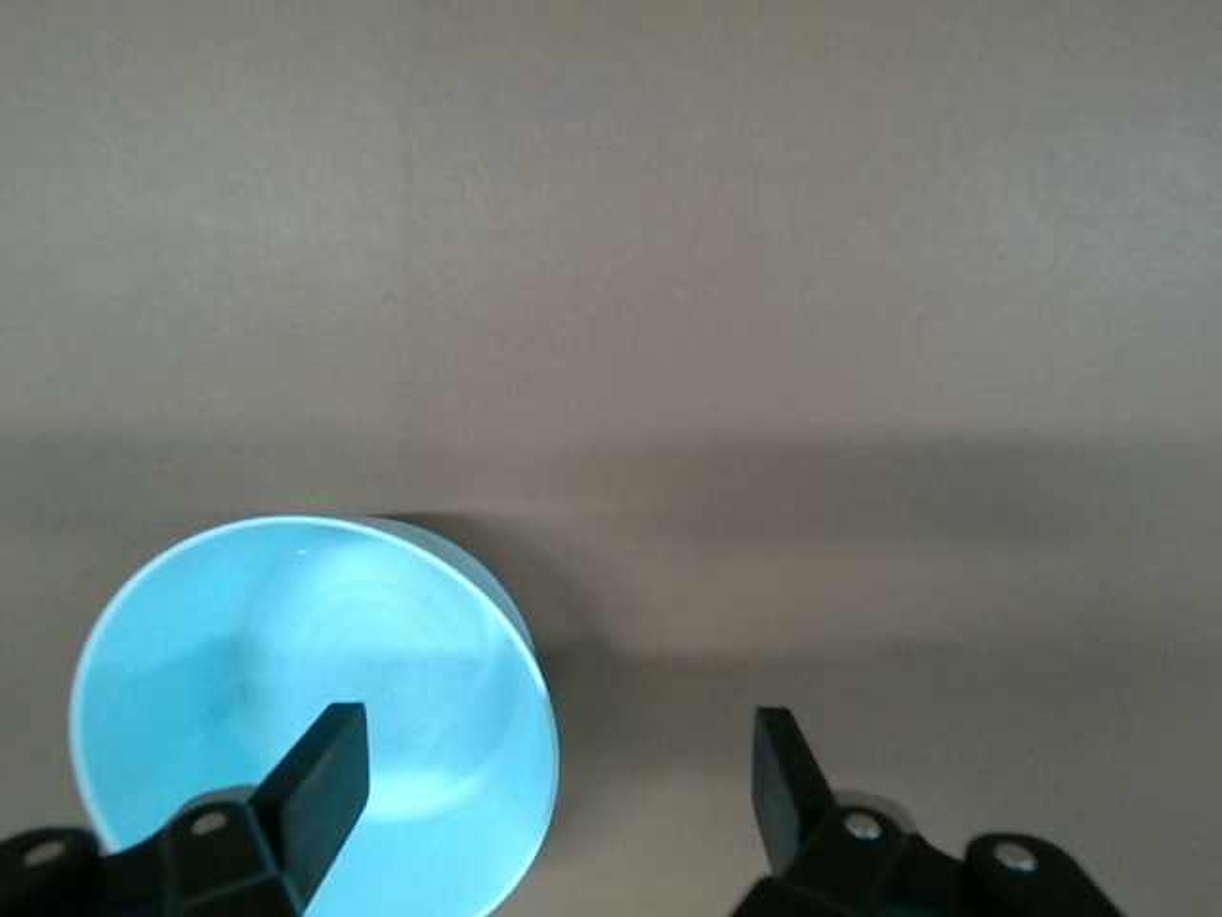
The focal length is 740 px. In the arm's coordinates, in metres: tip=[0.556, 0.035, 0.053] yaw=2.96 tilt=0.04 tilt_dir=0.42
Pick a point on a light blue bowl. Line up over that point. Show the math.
Light blue bowl: at (260, 621)
Where the gripper would land: (582, 638)
Error right in the image ≈ -0.096 m
Error up in the image ≈ 0.006 m
Image right, in the arm's axes = (cos(yaw), sin(yaw)) = (cos(2.96), sin(2.96)) = (-0.984, 0.181)
Image up, in the arm's axes = (-sin(yaw), cos(yaw)) = (-0.181, -0.984)
Move = error right * image right + error up * image up = -0.096 * (-0.984, 0.181) + 0.006 * (-0.181, -0.984) = (0.093, -0.023) m
New position = tip + move = (0.556, 0.035) + (0.093, -0.023) = (0.649, 0.012) m
Length of the move = sqrt(0.093^2 + (-0.023)^2) = 0.096 m
Lined up to begin with (within 0.02 m)? 0.096 >= 0.02, so no
